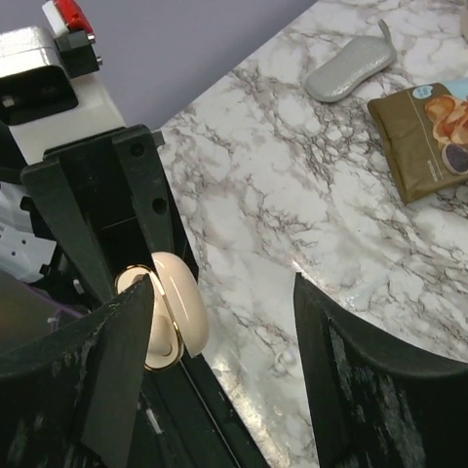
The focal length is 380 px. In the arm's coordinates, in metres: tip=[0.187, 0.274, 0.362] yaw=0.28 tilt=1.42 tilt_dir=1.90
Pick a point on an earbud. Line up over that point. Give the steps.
Earbud: at (180, 316)
Going straight down, the gripper lands at: (337, 402)
Offset right in the image ≈ -0.030 m
Offset up in the image ≈ -0.001 m
Image right, in the arm's axes = (cos(yaw), sin(yaw)) = (cos(0.28), sin(0.28)) = (0.961, 0.276)
Image up, in the arm's axes = (-sin(yaw), cos(yaw)) = (-0.276, 0.961)
Move = offset right × image right + offset up × image up = -0.030 × (0.961, 0.276) + (-0.001) × (-0.276, 0.961) = (-0.029, -0.009) m
New position = tip + move = (0.187, 0.274) + (-0.029, -0.009) = (0.158, 0.265) m
Length of the move = √((-0.029)² + (-0.009)²) = 0.030 m
Lined up before moving (within 0.02 m)? 0.030 ≥ 0.02, so no
